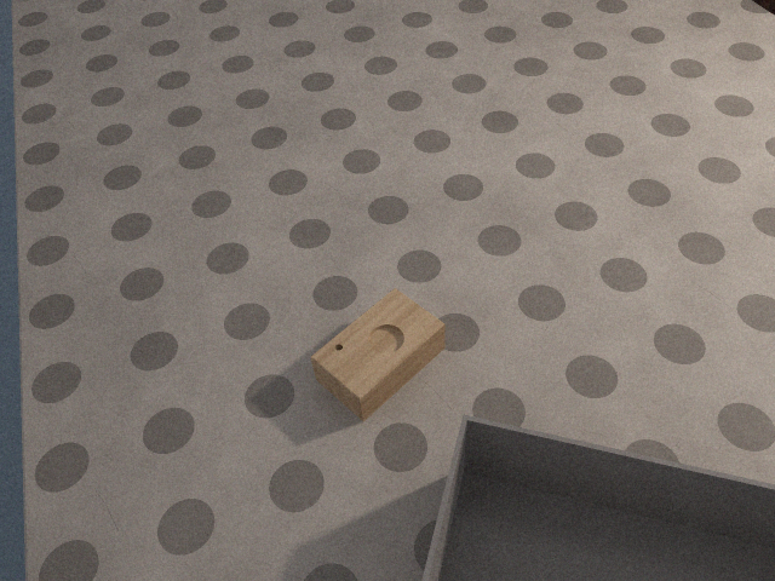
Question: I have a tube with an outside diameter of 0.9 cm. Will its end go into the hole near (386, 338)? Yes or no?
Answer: Yes

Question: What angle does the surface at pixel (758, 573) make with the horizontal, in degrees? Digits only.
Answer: 0

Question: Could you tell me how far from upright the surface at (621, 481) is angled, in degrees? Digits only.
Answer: 0

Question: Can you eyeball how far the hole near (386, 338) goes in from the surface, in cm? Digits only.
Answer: 0.3

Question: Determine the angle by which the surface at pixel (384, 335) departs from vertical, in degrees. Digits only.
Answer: 89

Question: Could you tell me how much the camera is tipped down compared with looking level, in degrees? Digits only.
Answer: 50

